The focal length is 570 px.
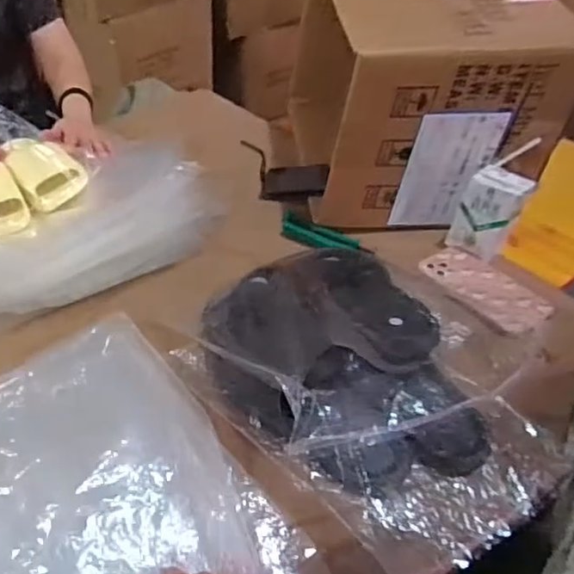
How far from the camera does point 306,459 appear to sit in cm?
55.9

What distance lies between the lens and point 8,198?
2.696 ft

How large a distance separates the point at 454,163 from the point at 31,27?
805 mm

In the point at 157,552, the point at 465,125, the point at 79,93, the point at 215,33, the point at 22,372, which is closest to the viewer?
the point at 157,552

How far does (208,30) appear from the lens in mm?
1865

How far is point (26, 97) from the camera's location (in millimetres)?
1095

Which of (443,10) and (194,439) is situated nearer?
(194,439)

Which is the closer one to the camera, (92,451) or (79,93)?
(92,451)

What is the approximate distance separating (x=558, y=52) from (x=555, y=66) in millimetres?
14

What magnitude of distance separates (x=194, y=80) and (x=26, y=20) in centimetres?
78.8

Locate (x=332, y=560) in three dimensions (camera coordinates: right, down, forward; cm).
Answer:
(4.6, 27.4, 54.6)

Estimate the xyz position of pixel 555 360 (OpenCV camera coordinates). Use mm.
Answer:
(297, 96, 734)

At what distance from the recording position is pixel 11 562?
0.47 metres

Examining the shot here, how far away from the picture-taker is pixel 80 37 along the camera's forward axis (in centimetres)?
180.0

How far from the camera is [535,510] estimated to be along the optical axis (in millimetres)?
590

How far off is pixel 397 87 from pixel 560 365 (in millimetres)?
368

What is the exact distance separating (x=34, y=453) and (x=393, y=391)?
1.298ft

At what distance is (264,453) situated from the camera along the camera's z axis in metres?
0.58

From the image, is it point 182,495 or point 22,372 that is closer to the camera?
point 182,495

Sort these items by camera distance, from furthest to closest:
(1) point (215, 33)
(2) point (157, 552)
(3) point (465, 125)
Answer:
(1) point (215, 33) > (3) point (465, 125) > (2) point (157, 552)

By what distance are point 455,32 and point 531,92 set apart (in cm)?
10.9

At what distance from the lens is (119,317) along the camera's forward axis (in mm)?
708

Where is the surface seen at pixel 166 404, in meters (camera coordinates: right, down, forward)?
(-0.136, 0.133, 0.610)
